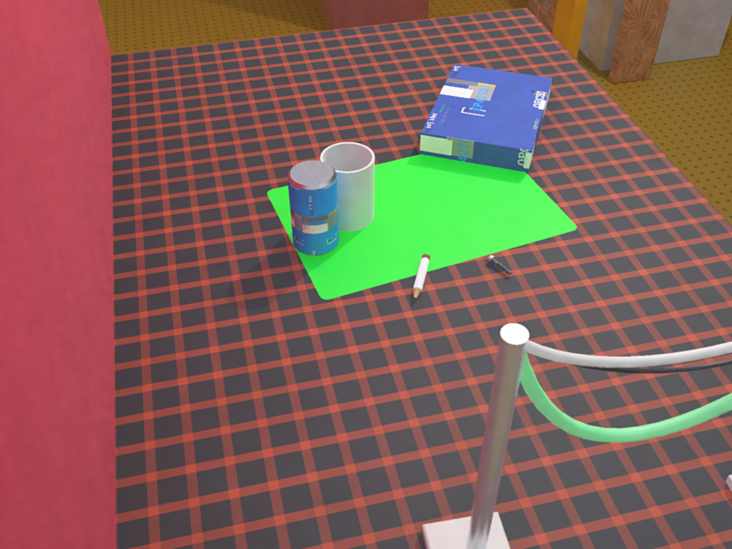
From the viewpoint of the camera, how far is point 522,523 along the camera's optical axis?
798 millimetres

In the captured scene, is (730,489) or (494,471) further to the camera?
(730,489)

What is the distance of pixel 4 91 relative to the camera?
0.641 metres

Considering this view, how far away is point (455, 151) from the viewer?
1.266 metres

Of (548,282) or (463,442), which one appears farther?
(548,282)

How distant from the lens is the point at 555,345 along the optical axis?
3.206 ft

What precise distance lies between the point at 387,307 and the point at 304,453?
0.247 m

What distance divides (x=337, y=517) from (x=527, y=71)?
3.273 ft

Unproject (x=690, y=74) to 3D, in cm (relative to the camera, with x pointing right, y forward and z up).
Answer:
(120.8, 291.1, 74.3)

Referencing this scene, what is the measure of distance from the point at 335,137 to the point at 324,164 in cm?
28.5

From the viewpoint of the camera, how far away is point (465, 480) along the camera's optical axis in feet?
2.740

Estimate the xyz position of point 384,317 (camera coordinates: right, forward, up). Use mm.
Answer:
(25, 1015, -55)

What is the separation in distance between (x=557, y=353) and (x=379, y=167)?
29.57 inches

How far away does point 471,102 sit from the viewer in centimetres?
133.0

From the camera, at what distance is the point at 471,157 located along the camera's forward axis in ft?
4.146

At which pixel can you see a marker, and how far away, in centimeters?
(421, 275), 105.6 centimeters

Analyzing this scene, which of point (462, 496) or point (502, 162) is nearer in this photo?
point (462, 496)

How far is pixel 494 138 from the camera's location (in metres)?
1.248

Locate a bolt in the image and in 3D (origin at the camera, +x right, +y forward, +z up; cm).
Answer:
(492, 260), at (17.6, 108.4, 1.9)
